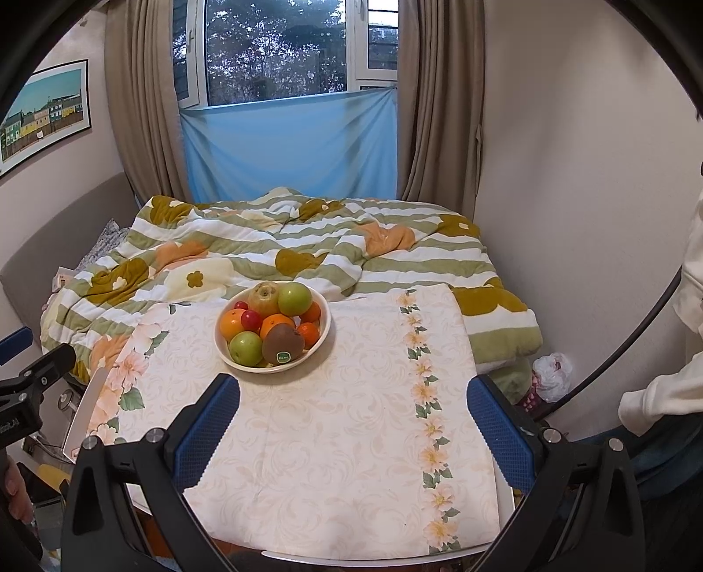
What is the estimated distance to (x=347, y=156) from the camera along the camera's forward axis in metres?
1.47

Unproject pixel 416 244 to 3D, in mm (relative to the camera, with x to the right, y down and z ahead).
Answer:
(248, -161, 1016)

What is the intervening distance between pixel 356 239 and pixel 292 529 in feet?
2.84

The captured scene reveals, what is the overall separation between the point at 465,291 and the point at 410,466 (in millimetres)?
526

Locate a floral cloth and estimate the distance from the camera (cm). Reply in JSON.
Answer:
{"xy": [329, 440], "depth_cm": 30.1}

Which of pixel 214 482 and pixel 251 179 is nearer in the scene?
pixel 214 482

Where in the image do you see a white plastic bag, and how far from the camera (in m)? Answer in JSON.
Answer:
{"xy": [551, 369], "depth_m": 0.626}

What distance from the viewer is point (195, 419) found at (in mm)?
72

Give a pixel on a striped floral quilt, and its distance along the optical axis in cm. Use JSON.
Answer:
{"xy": [307, 246], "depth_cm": 102.5}

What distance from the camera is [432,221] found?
1123 mm

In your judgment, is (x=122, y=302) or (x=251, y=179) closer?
(x=122, y=302)

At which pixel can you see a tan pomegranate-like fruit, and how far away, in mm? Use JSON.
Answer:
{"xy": [264, 297], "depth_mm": 427}

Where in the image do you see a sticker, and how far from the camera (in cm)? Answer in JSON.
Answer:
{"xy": [284, 358], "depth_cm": 34.5}

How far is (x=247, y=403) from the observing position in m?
0.34

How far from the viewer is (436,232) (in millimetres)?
1084

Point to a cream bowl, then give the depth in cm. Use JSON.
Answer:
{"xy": [322, 328], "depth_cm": 42.8}

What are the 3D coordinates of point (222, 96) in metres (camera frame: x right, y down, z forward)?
(-0.766, -1.150, 1.194)

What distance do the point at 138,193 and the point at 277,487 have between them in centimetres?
185.3

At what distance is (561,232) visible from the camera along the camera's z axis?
666 mm

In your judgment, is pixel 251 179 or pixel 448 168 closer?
pixel 448 168

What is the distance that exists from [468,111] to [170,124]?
1.62 m

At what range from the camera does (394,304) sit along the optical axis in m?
0.50

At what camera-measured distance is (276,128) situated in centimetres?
134.2
